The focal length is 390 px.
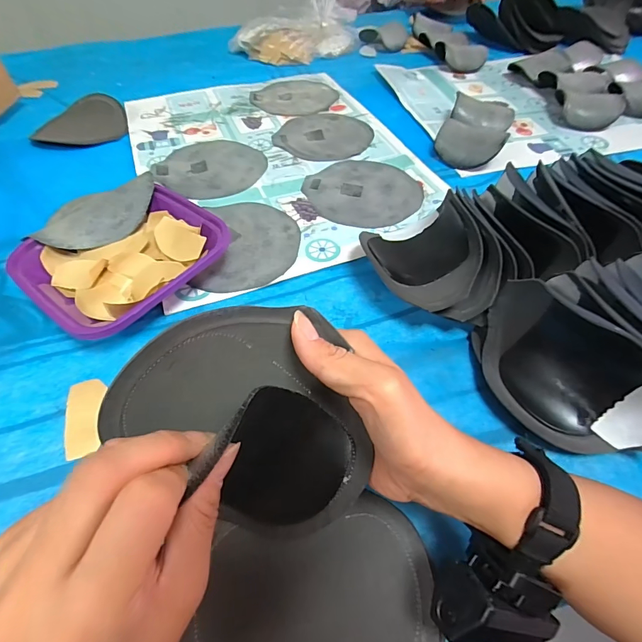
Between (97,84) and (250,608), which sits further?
(97,84)

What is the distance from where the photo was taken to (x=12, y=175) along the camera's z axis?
0.552 meters

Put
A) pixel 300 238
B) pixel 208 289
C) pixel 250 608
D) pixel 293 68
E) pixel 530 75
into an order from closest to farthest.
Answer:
pixel 250 608 < pixel 208 289 < pixel 300 238 < pixel 530 75 < pixel 293 68

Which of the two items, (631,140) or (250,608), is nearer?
(250,608)

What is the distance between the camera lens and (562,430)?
0.293 meters

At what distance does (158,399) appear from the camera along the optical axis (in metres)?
0.201

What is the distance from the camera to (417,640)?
0.700 ft

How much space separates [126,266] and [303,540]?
0.318 meters

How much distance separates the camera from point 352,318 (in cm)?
39.2

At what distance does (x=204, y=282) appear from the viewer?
41.8 centimetres

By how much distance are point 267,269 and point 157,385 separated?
9.86 inches

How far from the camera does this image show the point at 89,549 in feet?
0.421

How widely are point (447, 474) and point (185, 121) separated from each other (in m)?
0.696

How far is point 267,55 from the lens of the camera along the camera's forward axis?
0.838m

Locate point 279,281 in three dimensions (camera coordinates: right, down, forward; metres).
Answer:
(-0.045, -0.043, 0.421)

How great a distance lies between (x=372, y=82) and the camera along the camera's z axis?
753mm

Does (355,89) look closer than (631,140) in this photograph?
No

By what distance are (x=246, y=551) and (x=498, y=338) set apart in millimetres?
262

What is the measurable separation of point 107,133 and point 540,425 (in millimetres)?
723

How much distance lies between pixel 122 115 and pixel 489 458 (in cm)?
75.2

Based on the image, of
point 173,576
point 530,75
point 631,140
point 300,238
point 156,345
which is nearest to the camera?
point 173,576

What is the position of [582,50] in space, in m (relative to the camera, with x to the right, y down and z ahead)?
(0.563, -0.582, 0.831)

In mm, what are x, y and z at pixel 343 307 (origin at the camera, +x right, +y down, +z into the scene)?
(23, -14, 400)
